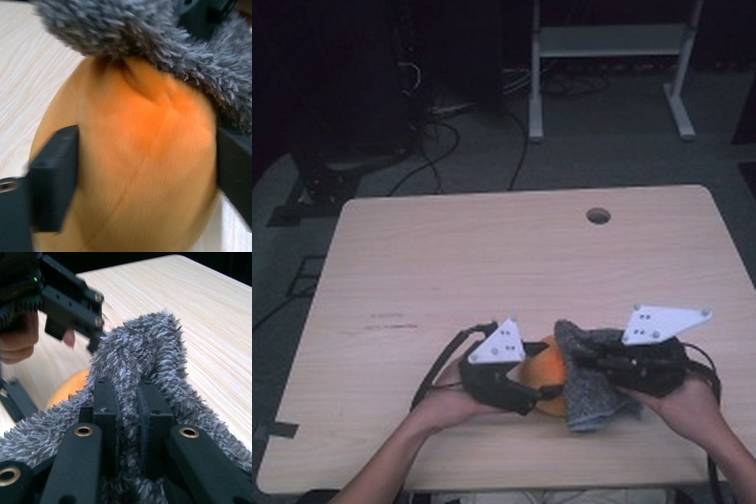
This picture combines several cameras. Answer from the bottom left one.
Input: Which is further off, pixel (219,373) or the grey fuzzy cloth at (140,351)?
Output: pixel (219,373)
Input: Quick one: depth of pixel (184,431) in centimetres?
Output: 7.1 centimeters
Input: Check whether pixel (9,300) lies at a greater depth than pixel (22,344). Return a boolean.
Output: false
Input: Compared to pixel (137,471), how much farther from the lens is pixel (86,265) in centimetres?
Output: 53.0 centimeters
Input: Tell me if pixel (216,410) is beyond 50 centimeters from the camera. Return a boolean.
Output: false
Input: what is distance between pixel (9,300) and pixel (216,410)
[centimetres]
Output: 24.3 centimeters
Input: If I drew a straight line from pixel (22,344) to the grey fuzzy cloth at (140,351), how long would it be in centimetres?
Output: 12.5 centimeters
Input: Taking depth into account, what's the distance between pixel (86,265) and pixel (137,471) in centimetres?
Output: 63.9 centimeters
